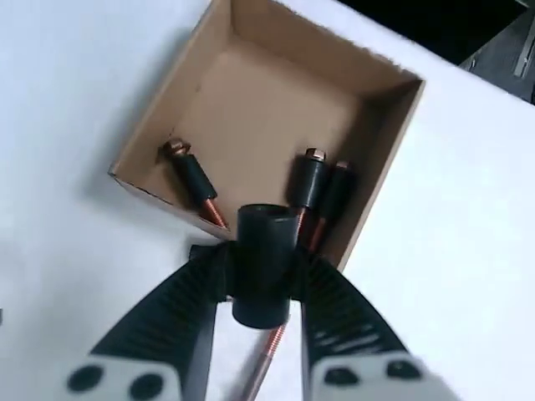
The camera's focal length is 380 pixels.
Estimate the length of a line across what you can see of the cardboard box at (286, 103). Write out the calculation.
Physical size ≈ 15.5 cm
Endpoints: (217, 235), (326, 29)
Apparent size = √((326 - 217)² + (235 - 29)²) = 233 px
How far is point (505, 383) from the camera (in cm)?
26.2
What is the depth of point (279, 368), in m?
0.250
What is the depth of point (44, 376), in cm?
23.1
